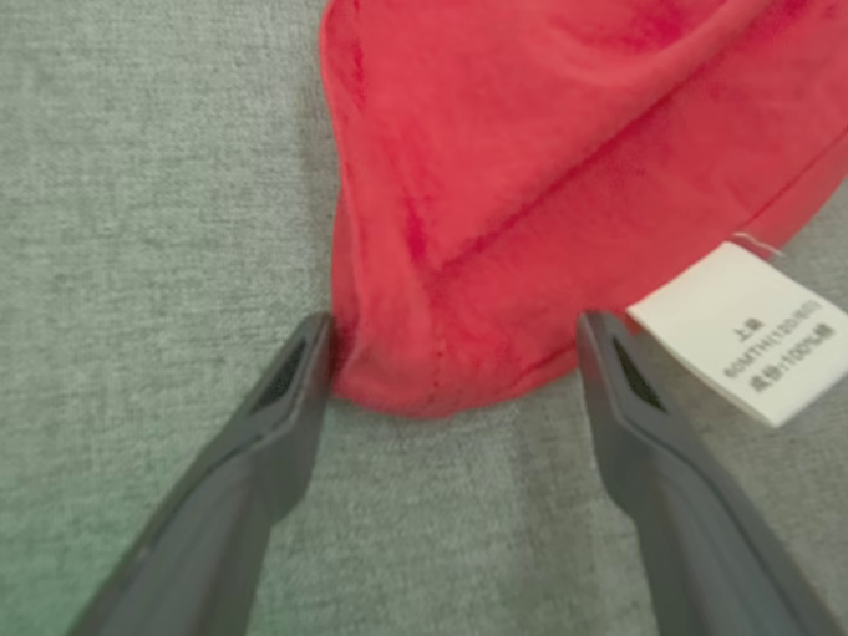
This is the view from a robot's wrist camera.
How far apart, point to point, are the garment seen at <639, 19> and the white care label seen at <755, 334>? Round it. ~8 cm
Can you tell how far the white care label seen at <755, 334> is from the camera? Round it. ~10 cm
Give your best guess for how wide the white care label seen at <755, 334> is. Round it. ~3 cm
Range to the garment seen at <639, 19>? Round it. ~14 cm
